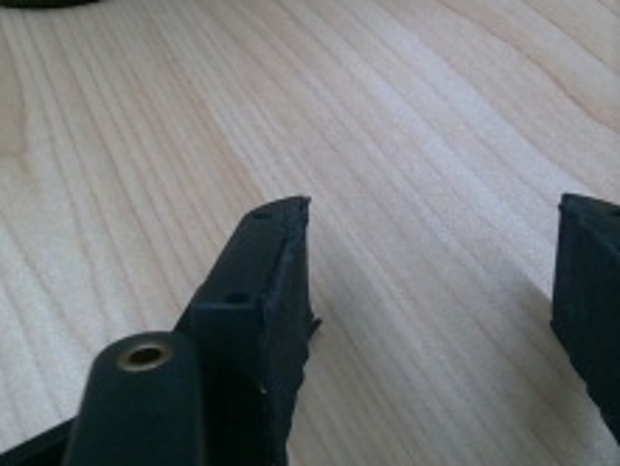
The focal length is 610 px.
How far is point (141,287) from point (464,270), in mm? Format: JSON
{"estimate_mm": 60}
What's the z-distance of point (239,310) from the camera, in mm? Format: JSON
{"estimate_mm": 65}
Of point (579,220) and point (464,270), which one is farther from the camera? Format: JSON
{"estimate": "point (464,270)"}
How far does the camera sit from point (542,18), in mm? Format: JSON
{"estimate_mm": 140}
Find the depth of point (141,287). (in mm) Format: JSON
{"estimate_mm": 118}
